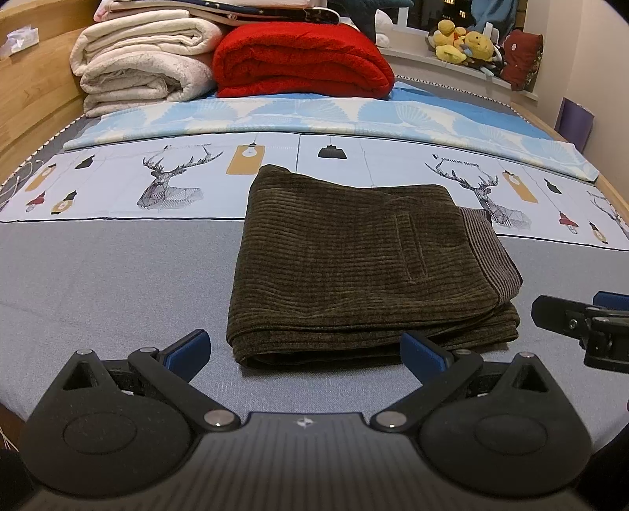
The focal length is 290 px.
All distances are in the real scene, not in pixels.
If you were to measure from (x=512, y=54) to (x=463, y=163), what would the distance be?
1.29 m

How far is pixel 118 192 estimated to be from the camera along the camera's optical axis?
48.1cm

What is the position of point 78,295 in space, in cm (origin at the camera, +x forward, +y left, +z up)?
(31.6, 32.0, -4.7)

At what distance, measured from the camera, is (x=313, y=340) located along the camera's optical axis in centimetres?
24.7

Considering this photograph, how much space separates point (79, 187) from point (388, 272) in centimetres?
66.4

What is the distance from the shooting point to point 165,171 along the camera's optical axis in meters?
0.53

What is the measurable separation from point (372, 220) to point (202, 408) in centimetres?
32.2

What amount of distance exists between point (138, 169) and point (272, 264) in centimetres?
45.3

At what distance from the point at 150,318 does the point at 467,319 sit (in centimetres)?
34.6

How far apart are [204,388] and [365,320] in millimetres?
167

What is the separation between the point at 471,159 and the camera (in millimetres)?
625

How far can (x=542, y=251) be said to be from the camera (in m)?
0.41

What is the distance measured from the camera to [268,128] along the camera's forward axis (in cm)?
66.3

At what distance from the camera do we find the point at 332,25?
74.8cm

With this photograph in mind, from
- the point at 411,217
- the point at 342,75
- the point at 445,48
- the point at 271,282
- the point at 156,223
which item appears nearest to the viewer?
the point at 271,282

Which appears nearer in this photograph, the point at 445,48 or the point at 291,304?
the point at 291,304

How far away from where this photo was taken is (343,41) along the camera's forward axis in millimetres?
697

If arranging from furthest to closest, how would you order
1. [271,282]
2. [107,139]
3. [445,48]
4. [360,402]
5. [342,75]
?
1. [445,48]
2. [342,75]
3. [107,139]
4. [271,282]
5. [360,402]

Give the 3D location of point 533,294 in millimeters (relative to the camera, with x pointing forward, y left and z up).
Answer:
(341, -339, -49)

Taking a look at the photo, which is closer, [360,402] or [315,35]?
[360,402]

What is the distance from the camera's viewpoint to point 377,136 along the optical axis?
0.67 metres

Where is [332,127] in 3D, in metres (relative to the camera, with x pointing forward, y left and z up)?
(0.665, -0.063, 0.329)

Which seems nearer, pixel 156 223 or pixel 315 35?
pixel 156 223
